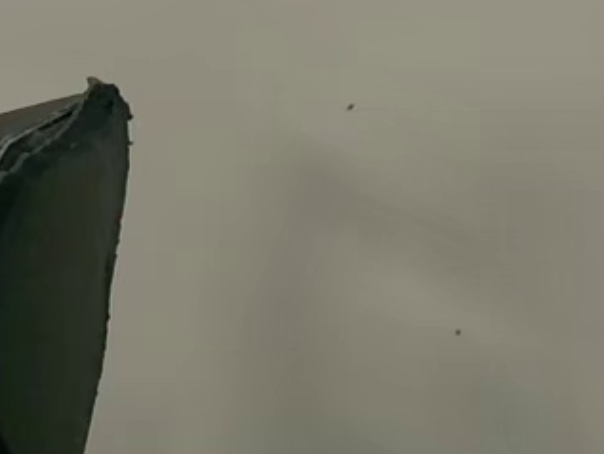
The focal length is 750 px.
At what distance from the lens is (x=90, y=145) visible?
0.083m

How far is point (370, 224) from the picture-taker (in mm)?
144

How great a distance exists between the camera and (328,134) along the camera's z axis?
0.157m

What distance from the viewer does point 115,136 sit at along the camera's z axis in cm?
9.3
